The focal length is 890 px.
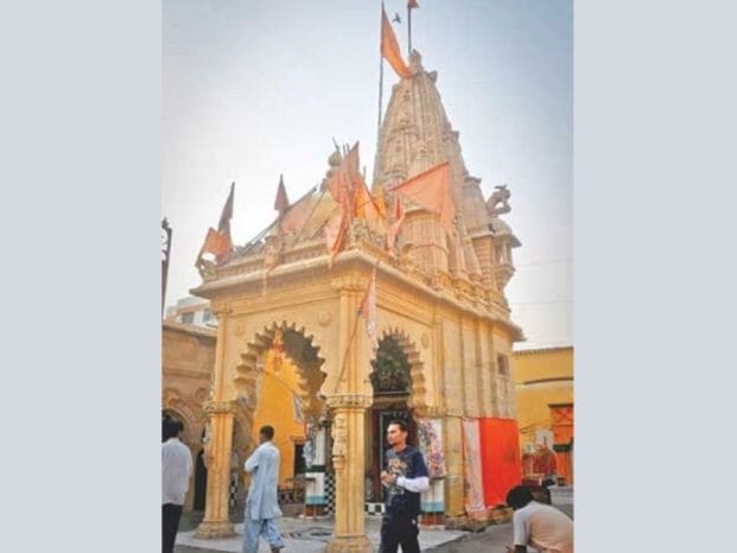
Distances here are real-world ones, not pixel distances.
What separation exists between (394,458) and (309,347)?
1139 millimetres

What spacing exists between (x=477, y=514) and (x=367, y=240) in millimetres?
2233

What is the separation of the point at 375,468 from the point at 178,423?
165 cm

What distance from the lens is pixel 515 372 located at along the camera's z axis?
693cm

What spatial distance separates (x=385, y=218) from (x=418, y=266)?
0.46 meters

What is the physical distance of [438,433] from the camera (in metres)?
6.84

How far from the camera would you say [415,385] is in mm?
6918

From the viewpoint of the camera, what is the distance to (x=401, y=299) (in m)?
6.96

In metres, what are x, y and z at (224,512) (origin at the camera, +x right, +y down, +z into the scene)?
(-1.13, 1.86, 7.04)

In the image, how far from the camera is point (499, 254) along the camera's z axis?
7.05 m

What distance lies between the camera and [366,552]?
6551 millimetres

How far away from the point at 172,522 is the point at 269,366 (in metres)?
1.45

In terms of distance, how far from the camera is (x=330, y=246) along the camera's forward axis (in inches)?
273

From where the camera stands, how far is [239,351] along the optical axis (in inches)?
284

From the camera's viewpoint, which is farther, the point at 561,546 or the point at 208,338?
the point at 208,338

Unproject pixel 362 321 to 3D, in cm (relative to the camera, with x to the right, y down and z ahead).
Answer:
(-4, 34, 677)

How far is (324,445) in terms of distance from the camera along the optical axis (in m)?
6.86

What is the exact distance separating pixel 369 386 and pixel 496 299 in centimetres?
121

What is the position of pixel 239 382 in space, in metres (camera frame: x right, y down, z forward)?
(-1.04, 0.85, 7.16)
